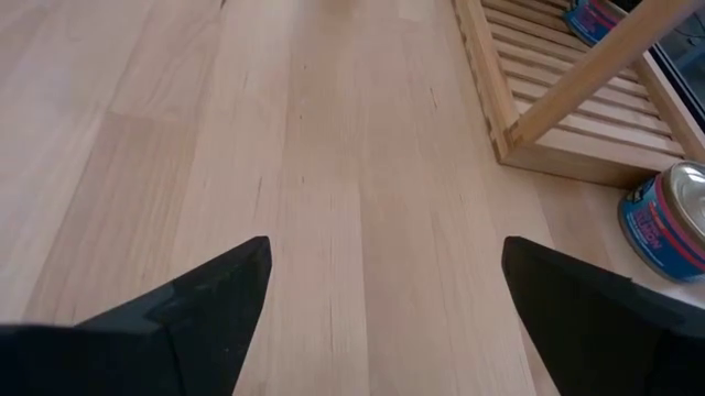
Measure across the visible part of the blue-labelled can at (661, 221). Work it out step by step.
True span ≈ 7.3 cm
Edges: (661, 173), (661, 274)
Span in pixels = 274 - 173 = 101 px
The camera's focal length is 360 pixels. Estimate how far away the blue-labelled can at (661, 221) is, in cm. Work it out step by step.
Distance from the camera = focal length × true span / span in pixels = 360 × 7.3 / 101 = 26.0 cm
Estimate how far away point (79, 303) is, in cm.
14.2
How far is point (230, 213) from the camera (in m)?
0.181
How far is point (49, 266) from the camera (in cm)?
14.5
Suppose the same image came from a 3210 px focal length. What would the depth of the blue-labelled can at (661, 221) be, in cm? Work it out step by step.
Distance from the camera = focal length × true span / span in pixels = 3210 × 7.3 / 101 = 232.0 cm
